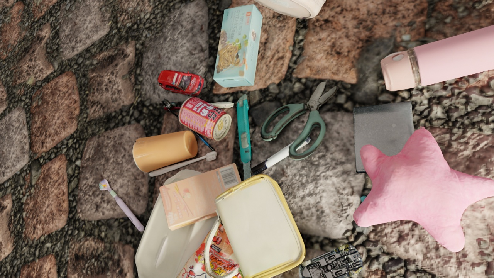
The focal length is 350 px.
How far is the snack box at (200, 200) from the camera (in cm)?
68.5
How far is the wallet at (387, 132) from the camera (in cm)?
60.0
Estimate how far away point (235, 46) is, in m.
0.741
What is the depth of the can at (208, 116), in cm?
74.1
